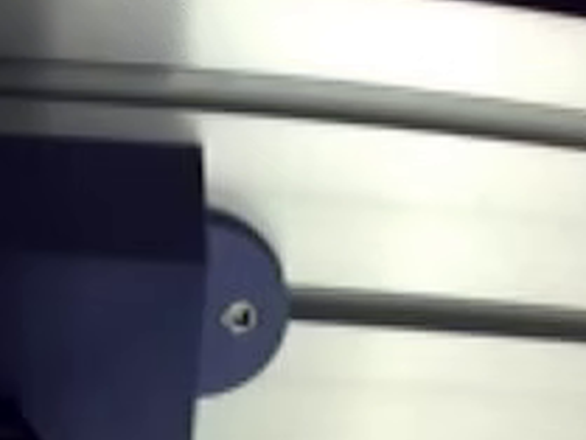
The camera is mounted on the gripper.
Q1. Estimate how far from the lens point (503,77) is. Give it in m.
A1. around 0.241 m

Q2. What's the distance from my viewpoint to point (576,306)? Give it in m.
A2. around 0.263 m

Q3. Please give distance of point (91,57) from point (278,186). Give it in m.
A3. around 0.051 m

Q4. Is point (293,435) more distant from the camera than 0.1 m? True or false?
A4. true

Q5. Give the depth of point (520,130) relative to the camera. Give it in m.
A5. around 0.252 m

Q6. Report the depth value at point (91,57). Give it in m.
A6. around 0.232 m

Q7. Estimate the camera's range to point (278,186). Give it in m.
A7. around 0.246 m

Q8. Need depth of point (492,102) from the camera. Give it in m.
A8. around 0.250 m

